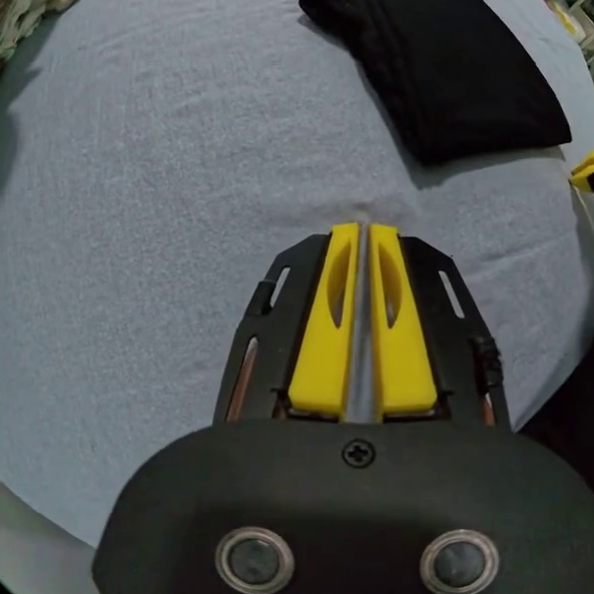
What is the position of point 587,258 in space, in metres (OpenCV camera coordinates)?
(0.286, -0.021, 0.182)

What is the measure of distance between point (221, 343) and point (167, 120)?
15.6 cm

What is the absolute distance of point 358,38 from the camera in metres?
0.16

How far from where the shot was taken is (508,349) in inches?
6.96

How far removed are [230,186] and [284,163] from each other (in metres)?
0.04

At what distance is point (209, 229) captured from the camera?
171mm

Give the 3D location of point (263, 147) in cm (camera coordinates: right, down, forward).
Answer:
(-2.5, -9.7, 17.1)

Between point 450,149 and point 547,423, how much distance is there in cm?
25.3

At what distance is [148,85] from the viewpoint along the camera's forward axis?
0.17 m

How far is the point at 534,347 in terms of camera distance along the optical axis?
178 mm

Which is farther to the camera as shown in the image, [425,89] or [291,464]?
[425,89]

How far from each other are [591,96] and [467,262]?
393 millimetres

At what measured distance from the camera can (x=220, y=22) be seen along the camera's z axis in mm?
170

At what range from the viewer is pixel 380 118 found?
17.3cm

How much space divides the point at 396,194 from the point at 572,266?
0.640 feet

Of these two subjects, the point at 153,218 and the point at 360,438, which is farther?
the point at 153,218

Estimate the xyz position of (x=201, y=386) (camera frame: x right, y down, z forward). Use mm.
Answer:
(-59, 55, 171)

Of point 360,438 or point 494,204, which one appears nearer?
point 360,438

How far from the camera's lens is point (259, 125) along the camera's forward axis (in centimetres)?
17.1

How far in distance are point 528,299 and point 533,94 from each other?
20.5 cm

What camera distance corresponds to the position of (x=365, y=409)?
0.17 metres
